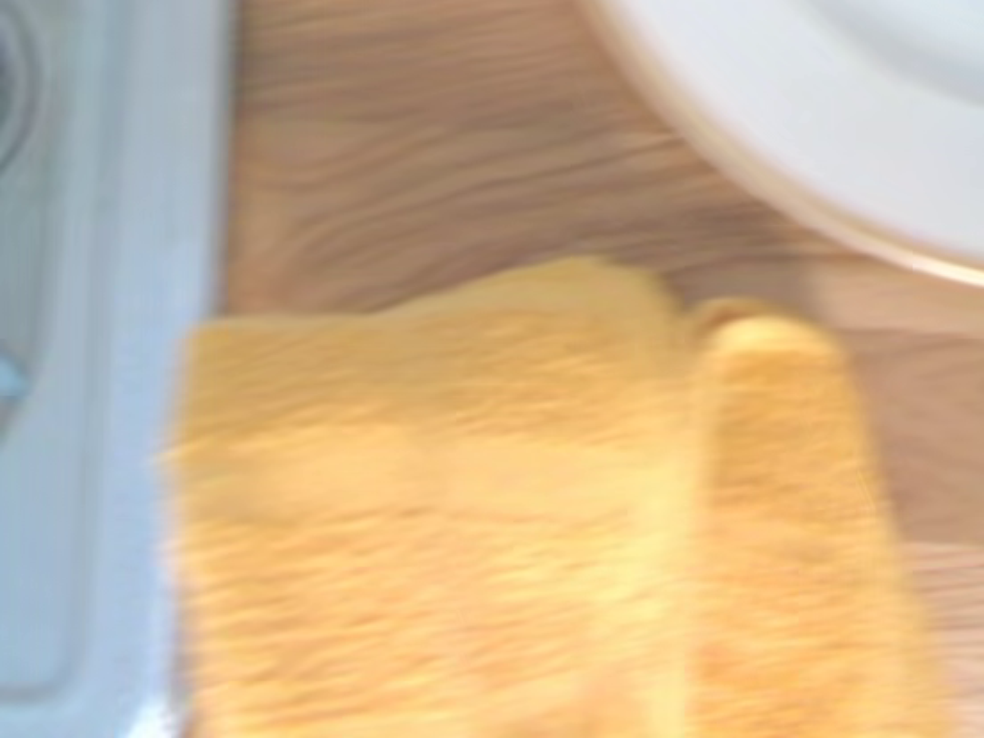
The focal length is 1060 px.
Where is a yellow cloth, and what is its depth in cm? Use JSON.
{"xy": [537, 501], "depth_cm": 20.5}
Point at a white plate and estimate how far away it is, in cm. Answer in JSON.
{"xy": [904, 59], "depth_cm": 26.7}
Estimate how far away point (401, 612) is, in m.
0.196
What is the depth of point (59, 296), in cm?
27.0
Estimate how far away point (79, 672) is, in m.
0.258
